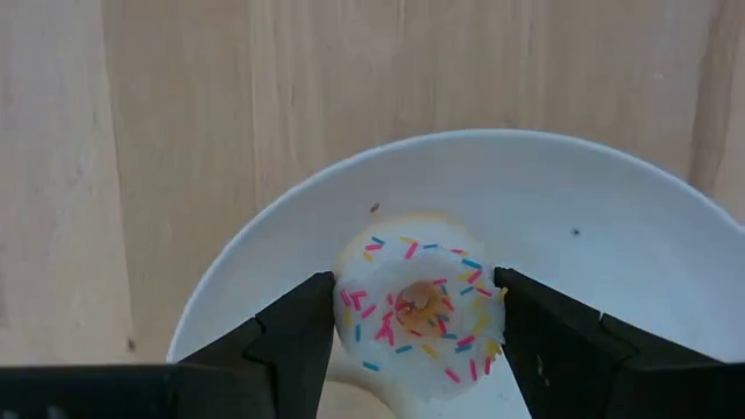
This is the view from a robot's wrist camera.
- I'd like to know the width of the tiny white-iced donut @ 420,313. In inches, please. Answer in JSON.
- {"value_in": 1.7}
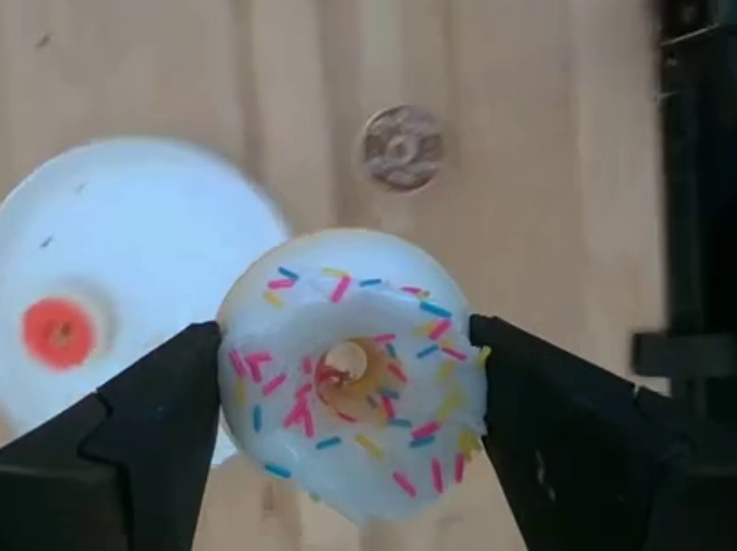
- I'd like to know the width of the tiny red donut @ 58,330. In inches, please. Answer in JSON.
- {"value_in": 1.6}
